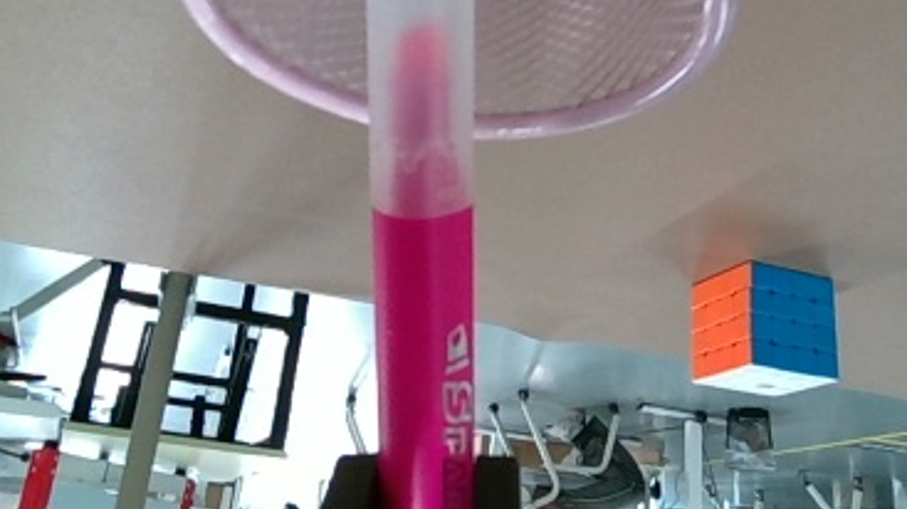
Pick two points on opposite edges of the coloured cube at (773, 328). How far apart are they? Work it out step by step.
Actual size ≈ 8.2 cm
Endpoints: (690, 328), (836, 328)
Apparent size = 836 − 690 = 146 px
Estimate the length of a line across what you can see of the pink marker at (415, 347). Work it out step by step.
Actual size ≈ 1.4 cm
Endpoints: (376, 347), (473, 347)
Apparent size = 473 − 376 = 97 px
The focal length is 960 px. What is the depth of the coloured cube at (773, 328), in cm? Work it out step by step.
Depth = focal length × actual size / apparent size = 960 × 8.2 / 146 = 53.9 cm
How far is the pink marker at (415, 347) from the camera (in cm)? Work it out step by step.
Depth = focal length × actual size / apparent size = 960 × 1.4 / 97 = 13.9 cm
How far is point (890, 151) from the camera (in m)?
0.397
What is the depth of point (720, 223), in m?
0.486
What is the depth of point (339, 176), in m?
0.466
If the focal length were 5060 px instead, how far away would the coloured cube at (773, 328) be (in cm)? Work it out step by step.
Depth = focal length × actual size / apparent size = 5060 × 8.2 / 146 = 284.2 cm
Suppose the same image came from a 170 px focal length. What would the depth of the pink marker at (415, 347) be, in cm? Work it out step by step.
Depth = focal length × actual size / apparent size = 170 × 1.4 / 97 = 2.5 cm
